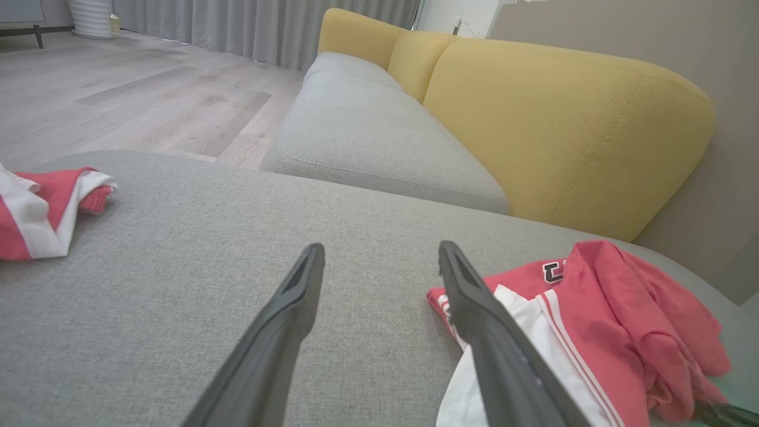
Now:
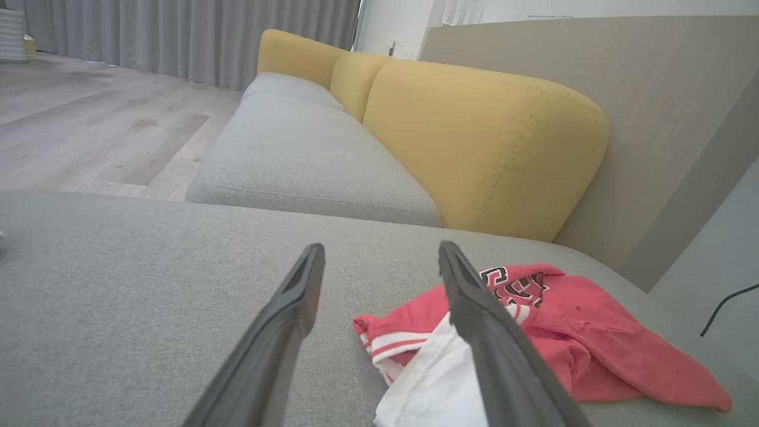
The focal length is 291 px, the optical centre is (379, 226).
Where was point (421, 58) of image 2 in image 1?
[490, 36]
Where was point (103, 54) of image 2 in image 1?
[177, 33]
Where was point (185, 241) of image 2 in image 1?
[276, 207]
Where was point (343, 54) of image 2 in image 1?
[403, 33]
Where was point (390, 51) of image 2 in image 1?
[455, 29]
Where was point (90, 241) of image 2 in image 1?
[192, 200]
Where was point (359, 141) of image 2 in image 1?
[423, 122]
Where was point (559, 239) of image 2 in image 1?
[641, 240]
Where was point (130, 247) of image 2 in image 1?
[228, 208]
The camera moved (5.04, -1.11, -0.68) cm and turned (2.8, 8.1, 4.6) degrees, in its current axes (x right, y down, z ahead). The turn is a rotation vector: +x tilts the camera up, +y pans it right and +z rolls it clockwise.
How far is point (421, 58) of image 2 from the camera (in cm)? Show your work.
In image 1: (490, 36)
Lens distortion: small
With the camera's turn undone = (490, 36) rotated by (-2.8, -8.1, -4.6) degrees = (429, 56)
Shift in x = 429 - 421 = 8 px, too small to triangulate
Depth by eye ~ 173.2 cm
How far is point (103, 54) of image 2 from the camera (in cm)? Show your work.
In image 1: (177, 33)
Lens distortion: too large to triangulate
Depth by eye ~ 270.9 cm
